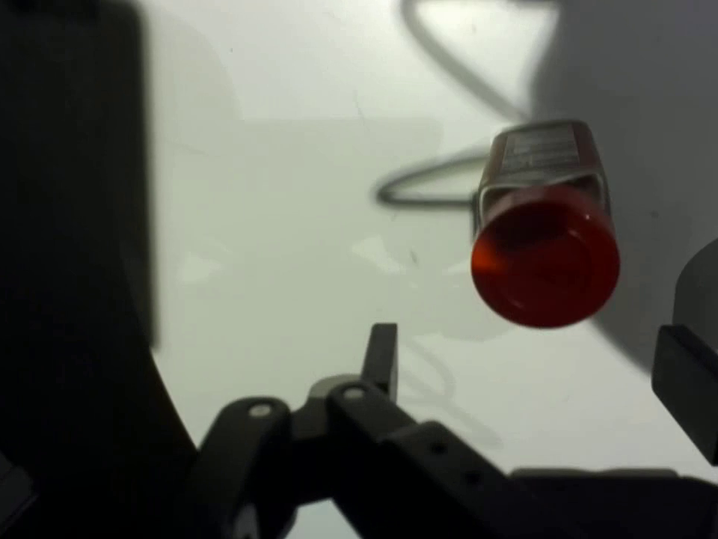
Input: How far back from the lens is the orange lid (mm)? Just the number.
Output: 159
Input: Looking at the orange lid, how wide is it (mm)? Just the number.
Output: 42
